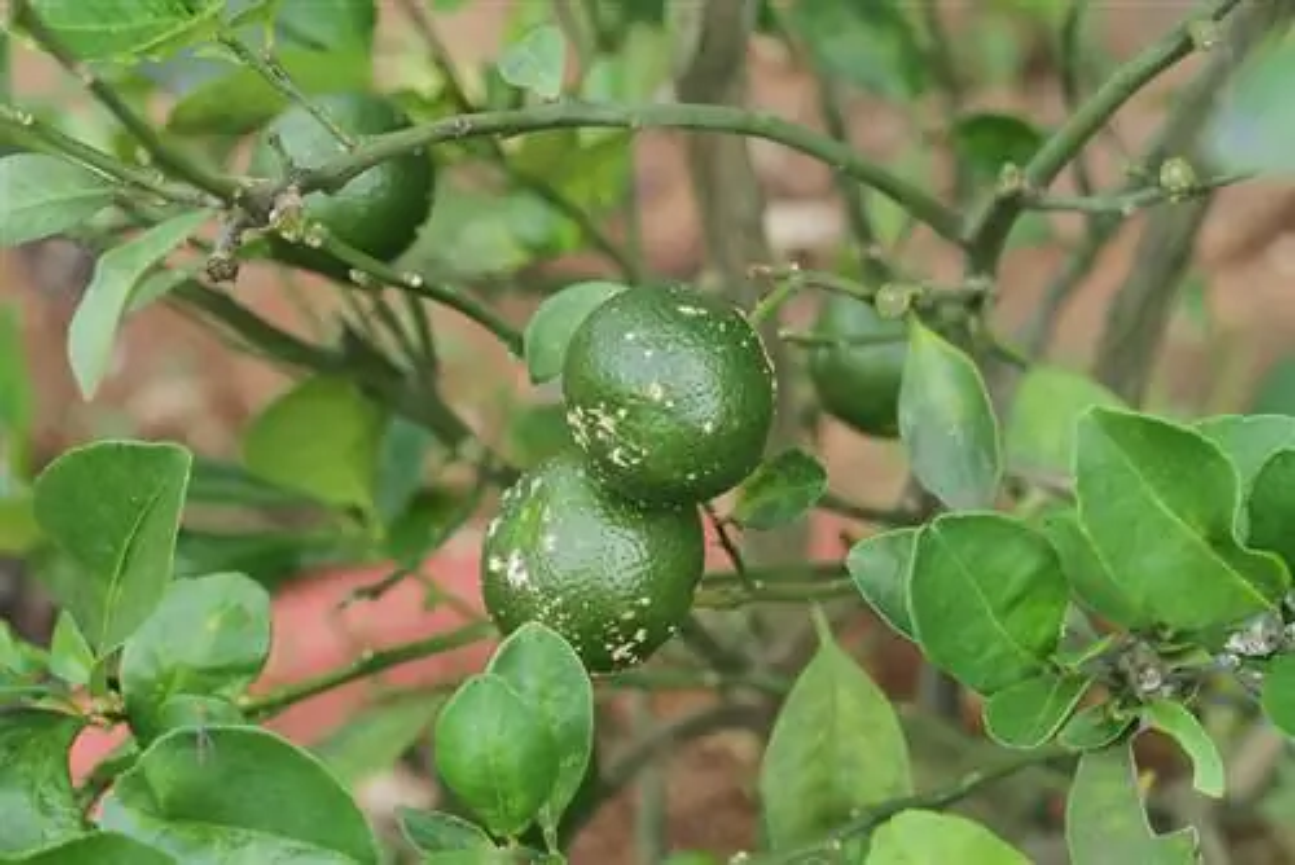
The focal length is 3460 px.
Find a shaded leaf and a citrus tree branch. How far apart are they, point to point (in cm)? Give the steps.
Shaded leaf: pixel (830, 752), depth ≈ 70.7 cm
Citrus tree branch: pixel (641, 123), depth ≈ 66.5 cm
Gap in the image plane ≈ 13.1 cm
Depth gap = 70.7 − 66.5 = 4.2 cm
Straight-line distance = √(gap in the image plane² + depth gap²) = √(13.1² + 4.2²) = 13.8 cm
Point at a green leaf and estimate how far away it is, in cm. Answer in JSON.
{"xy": [1174, 519], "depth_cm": 60.3}
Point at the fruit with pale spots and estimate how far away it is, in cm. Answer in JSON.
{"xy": [591, 565], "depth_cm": 64.5}
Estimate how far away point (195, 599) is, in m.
0.680
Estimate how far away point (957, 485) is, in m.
0.682
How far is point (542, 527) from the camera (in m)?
0.653
